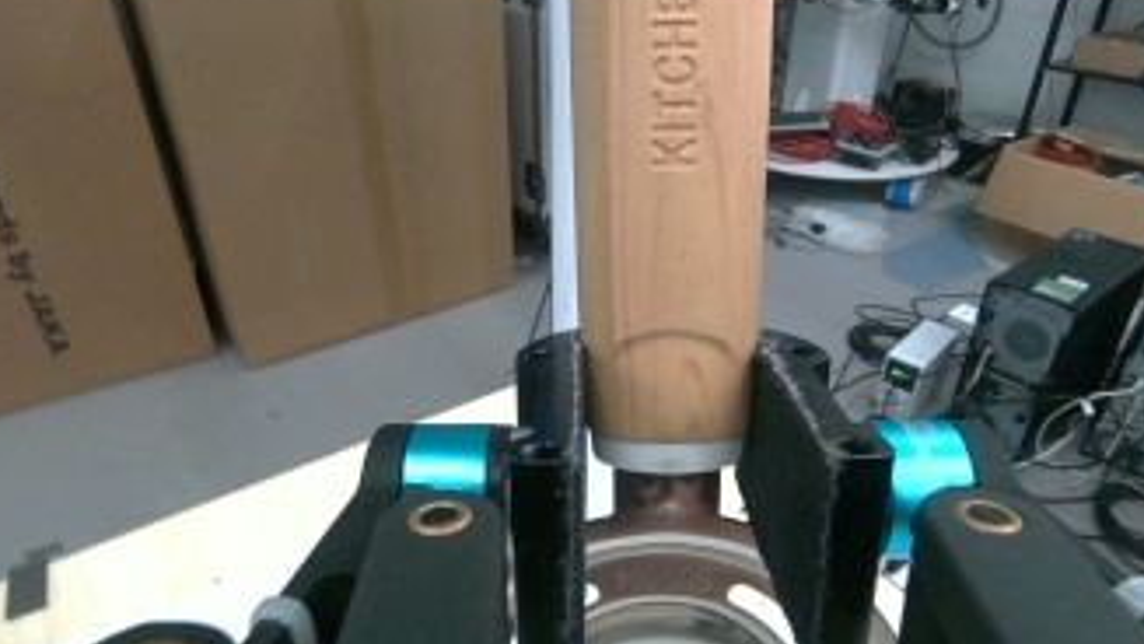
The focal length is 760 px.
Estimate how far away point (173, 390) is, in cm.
168.0
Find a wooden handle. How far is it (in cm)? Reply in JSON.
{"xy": [673, 5], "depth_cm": 8.8}
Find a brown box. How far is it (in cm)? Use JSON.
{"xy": [327, 47], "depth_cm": 153.7}
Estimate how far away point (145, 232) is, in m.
1.575
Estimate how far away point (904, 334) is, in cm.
192.9
